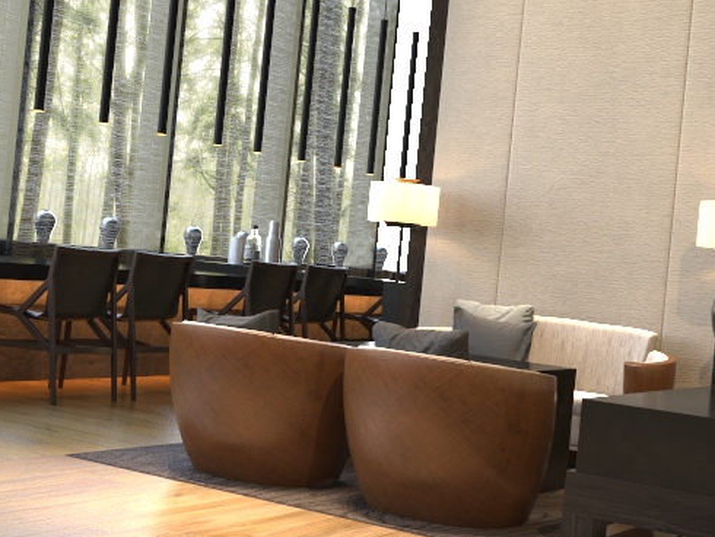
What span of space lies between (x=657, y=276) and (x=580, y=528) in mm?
2536

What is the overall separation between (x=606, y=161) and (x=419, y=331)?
2.49 meters

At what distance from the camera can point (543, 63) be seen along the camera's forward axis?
686cm

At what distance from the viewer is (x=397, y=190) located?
679 cm

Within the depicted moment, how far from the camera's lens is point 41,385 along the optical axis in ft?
24.7

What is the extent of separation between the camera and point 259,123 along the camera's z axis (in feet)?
30.5

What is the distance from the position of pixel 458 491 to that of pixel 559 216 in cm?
264

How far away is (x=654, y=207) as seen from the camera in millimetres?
6465

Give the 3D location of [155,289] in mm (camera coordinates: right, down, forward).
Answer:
(-1144, 119, 7434)

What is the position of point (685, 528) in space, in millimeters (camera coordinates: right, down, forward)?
(1017, 809, 3969)

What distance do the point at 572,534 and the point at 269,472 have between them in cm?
131

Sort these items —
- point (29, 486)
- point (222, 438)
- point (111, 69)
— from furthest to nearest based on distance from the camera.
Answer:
1. point (111, 69)
2. point (222, 438)
3. point (29, 486)

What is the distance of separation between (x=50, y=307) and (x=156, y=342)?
1.83 meters

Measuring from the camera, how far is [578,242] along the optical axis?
669 centimetres

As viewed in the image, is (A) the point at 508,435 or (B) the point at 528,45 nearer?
(A) the point at 508,435

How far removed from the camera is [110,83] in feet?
26.5

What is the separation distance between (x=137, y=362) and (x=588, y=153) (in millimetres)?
3381

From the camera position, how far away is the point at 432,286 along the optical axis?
719 centimetres

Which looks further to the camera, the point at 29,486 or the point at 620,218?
the point at 620,218

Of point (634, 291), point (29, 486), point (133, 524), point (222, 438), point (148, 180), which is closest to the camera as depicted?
point (133, 524)

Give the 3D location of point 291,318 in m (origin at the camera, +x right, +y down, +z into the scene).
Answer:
(-0.43, 0.33, 8.45)

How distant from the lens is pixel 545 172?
6823 millimetres

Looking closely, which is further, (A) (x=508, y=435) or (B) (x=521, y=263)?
(B) (x=521, y=263)
